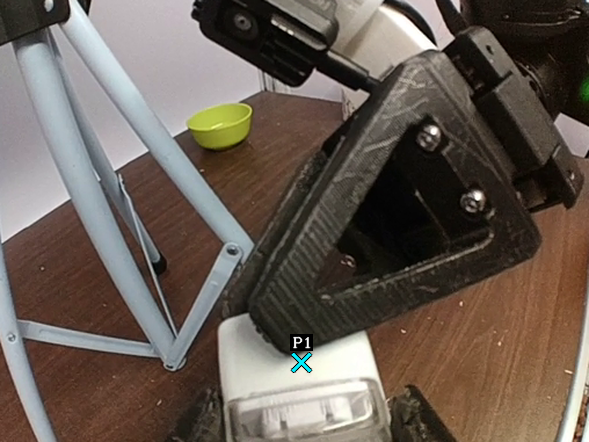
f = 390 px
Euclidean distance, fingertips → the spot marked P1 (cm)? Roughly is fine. about 2 cm
